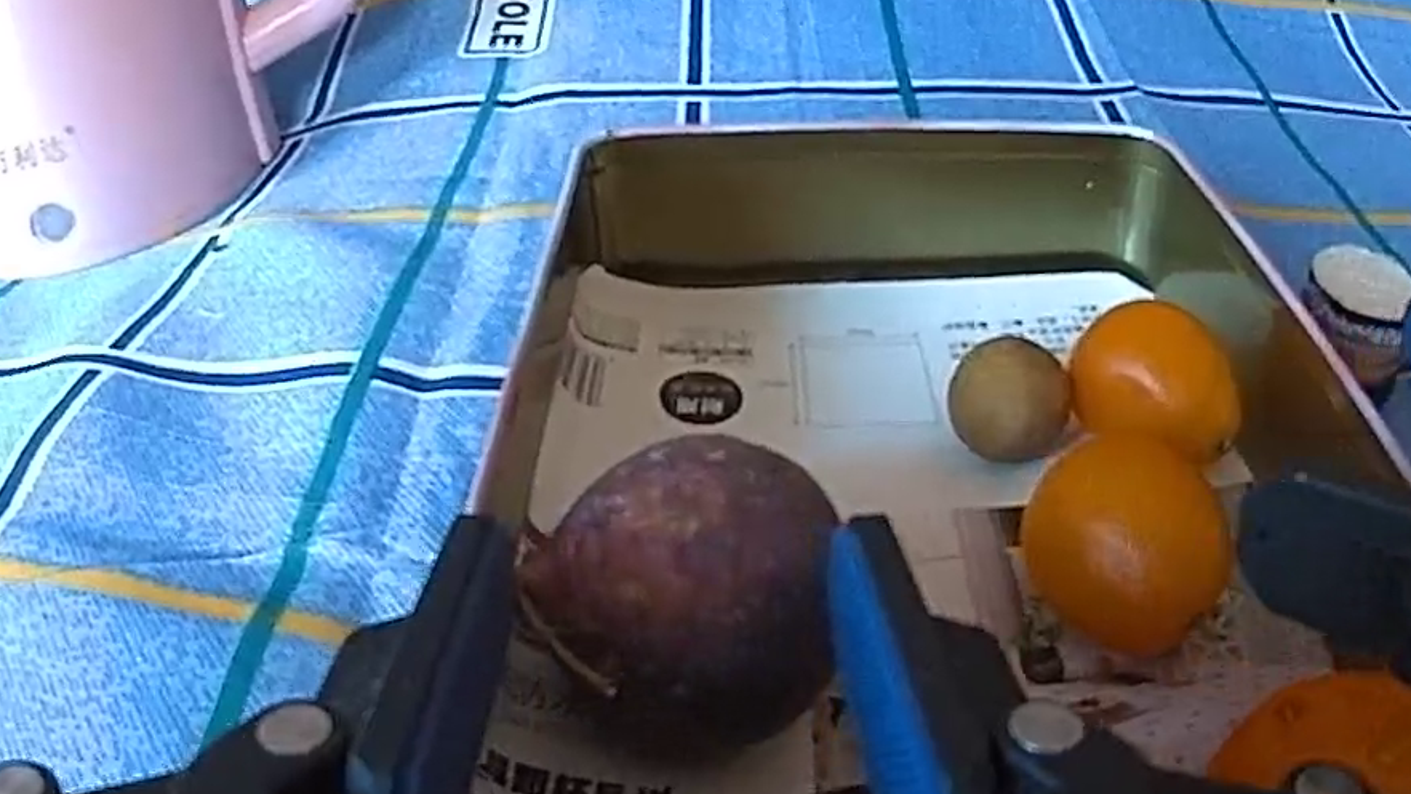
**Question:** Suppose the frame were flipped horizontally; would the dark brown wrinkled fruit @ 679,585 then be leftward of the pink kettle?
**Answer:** yes

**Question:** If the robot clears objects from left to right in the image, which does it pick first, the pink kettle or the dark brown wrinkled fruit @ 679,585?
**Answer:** the pink kettle

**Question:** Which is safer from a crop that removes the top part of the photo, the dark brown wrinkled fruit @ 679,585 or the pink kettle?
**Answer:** the dark brown wrinkled fruit

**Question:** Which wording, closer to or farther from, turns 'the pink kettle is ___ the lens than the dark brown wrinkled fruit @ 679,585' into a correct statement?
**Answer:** farther from

